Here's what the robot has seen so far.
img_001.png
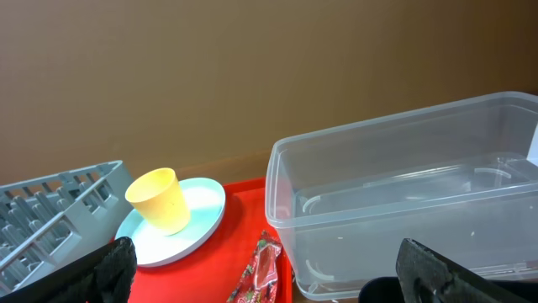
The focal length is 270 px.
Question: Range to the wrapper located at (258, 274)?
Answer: Depth: 30.7 cm.

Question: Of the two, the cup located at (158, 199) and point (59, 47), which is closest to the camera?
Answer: The closer one is the cup located at (158, 199).

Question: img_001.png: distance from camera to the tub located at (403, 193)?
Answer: Depth: 37.4 cm.

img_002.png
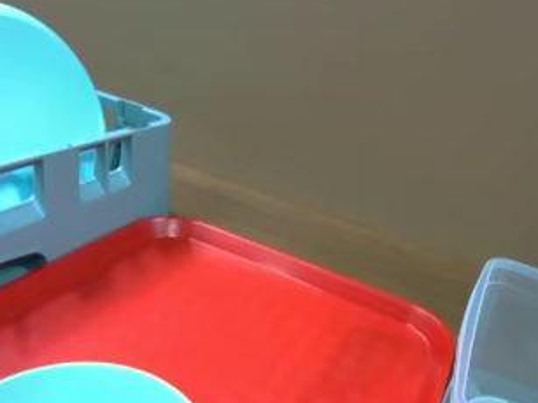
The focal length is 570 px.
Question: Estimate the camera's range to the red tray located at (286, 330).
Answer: About 43.0 cm.

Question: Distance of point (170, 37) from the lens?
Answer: Somewhere near 68.3 cm.

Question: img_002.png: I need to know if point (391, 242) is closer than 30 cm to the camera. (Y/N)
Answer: N

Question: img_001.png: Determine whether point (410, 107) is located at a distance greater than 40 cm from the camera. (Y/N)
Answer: Y

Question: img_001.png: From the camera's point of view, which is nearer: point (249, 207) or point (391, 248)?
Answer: Point (391, 248) is nearer the lens.

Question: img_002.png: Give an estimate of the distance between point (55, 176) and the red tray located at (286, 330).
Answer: Looks like 20.4 cm.

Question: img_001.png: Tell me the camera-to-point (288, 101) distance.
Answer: 58.8 cm or so.

